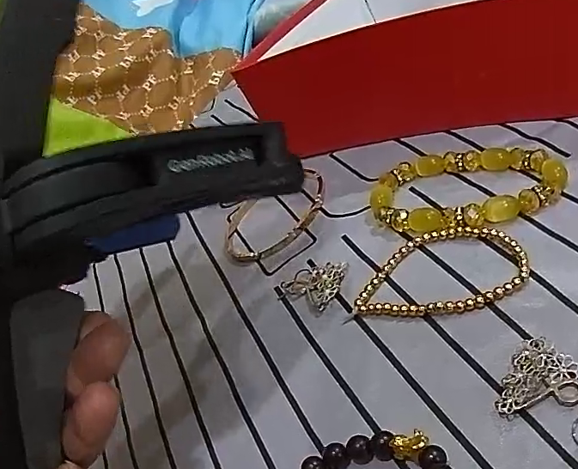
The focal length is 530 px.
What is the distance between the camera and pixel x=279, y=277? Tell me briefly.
The depth of pixel x=279, y=277 is 239 millimeters.

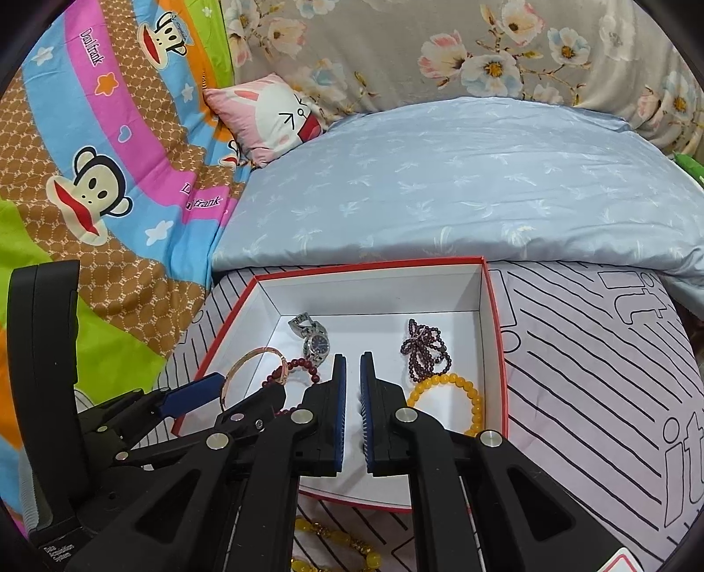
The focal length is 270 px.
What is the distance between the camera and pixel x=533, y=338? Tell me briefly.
The depth of pixel x=533, y=338 is 201 millimeters.

